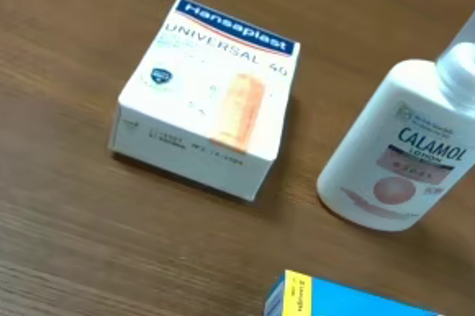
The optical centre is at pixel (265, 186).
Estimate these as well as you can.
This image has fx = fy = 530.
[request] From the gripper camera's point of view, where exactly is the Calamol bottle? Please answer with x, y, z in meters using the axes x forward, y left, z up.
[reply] [0.244, -0.075, 0.023]
